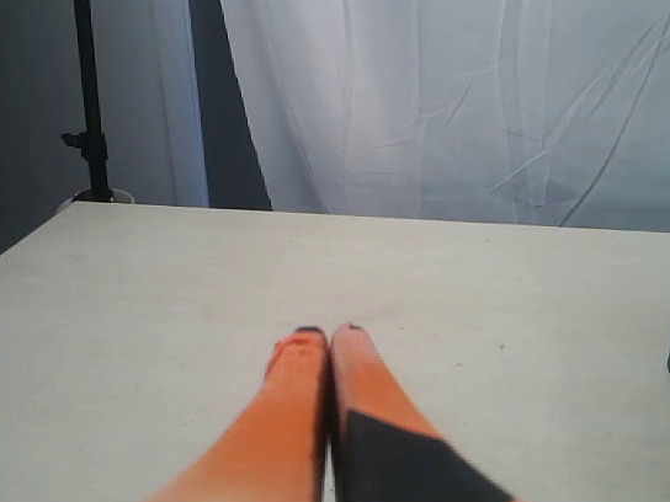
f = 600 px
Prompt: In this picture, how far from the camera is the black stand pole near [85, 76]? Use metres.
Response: 0.754 metres.

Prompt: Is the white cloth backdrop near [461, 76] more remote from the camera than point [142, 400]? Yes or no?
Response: Yes.

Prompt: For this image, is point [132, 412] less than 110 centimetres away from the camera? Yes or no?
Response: Yes.

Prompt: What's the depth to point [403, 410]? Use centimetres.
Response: 8.9 centimetres.

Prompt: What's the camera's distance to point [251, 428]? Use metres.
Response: 0.081 metres.

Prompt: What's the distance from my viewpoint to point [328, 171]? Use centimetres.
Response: 86.5 centimetres.

